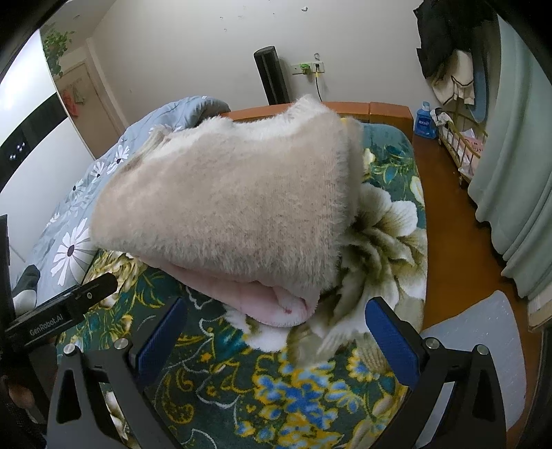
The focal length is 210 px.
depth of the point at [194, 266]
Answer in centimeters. 14.8 centimeters
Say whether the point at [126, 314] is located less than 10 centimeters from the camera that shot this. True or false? False
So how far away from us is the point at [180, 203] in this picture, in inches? 6.0 inches
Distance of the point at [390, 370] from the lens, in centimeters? 14.4 centimeters
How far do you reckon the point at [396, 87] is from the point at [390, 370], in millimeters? 1593 millimeters
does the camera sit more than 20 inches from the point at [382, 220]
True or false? False
